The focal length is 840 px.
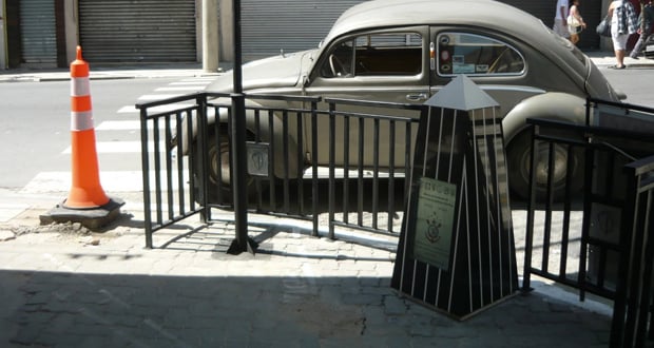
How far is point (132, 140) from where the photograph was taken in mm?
11164

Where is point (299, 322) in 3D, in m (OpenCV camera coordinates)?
(-0.17, 0.88, 5.00)

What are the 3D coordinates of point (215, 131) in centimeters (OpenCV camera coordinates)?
(-95, -37, 719)

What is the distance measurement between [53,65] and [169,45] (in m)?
3.17

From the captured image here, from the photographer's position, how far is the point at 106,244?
659 cm

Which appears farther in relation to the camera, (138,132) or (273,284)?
(138,132)

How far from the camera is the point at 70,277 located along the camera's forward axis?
574 cm

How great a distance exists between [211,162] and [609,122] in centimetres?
386

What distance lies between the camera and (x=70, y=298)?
5348mm

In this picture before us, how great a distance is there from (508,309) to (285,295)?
1.41 meters

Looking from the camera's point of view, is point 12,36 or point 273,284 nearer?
point 273,284

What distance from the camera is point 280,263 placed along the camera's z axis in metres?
6.07

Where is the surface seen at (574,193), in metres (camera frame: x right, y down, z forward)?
(2.32, 0.18, 7.89)

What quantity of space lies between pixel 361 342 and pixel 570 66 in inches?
166

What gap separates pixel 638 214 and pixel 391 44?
506 centimetres

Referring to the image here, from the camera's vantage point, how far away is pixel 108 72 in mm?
21281

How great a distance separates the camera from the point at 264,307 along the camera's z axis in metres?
5.20

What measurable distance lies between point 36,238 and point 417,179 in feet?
11.0

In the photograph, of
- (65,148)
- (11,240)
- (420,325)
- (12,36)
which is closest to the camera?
(420,325)

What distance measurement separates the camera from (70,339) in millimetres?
4758

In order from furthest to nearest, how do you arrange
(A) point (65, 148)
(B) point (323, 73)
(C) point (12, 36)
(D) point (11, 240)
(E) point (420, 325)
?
(C) point (12, 36) > (A) point (65, 148) > (B) point (323, 73) > (D) point (11, 240) > (E) point (420, 325)

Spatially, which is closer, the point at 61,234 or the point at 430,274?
the point at 430,274

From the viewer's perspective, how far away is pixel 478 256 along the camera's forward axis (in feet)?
16.3
